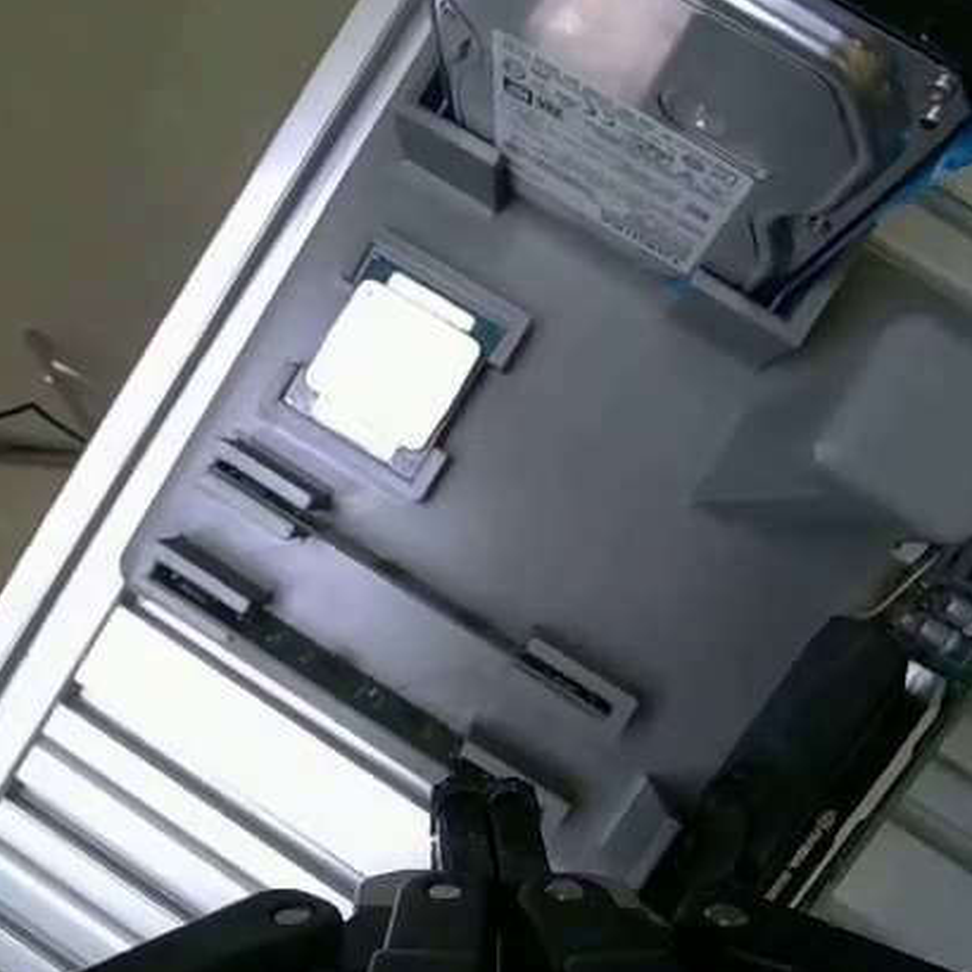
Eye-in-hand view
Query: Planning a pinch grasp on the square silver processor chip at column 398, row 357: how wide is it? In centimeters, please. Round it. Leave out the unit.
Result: 4
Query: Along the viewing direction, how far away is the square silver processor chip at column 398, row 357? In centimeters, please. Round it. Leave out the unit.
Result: 28
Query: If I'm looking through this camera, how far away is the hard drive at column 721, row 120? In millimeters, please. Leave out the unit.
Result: 171
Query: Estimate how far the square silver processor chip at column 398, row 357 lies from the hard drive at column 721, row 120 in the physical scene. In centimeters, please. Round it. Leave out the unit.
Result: 12
